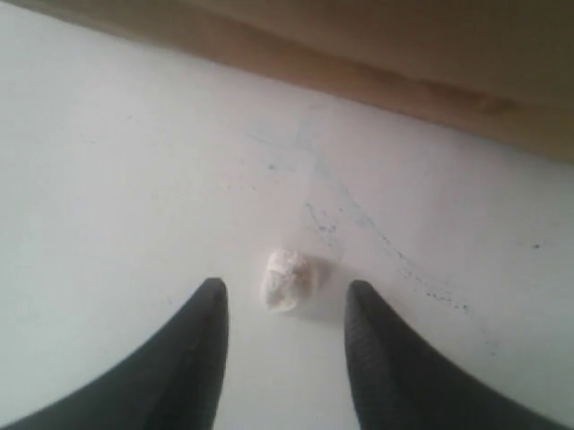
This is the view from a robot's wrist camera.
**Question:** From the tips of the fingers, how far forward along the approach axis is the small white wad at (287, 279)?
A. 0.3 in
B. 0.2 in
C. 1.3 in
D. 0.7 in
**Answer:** C

